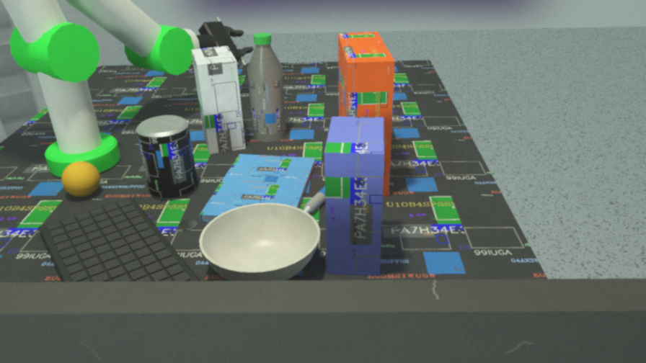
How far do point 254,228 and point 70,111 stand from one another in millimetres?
380

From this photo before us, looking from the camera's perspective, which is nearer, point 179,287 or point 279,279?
point 179,287

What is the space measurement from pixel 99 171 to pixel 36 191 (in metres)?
0.097

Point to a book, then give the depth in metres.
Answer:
[260,183], 0.823 metres

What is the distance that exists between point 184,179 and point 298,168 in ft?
0.583

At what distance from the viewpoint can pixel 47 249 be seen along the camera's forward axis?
0.704 m

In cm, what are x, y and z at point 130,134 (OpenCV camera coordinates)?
(-36.7, -9.0, 102.7)

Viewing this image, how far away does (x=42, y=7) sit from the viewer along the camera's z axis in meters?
0.760

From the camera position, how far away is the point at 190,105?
45.43 inches

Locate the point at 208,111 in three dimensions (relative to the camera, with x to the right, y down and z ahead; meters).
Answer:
(-0.194, -0.117, 0.905)

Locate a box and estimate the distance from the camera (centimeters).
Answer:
(219, 99), 90.0 centimeters

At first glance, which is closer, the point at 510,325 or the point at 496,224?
the point at 510,325

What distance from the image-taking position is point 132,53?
1001 millimetres

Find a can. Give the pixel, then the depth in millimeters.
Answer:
(167, 156), 770 millimeters

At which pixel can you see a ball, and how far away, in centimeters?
(81, 178), 79.1 centimeters

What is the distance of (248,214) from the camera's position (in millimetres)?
695

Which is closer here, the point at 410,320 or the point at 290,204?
the point at 410,320

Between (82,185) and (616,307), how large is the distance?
74.8cm

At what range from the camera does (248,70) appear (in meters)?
0.934

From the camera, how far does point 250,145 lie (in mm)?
972

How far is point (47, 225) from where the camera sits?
72.3 cm
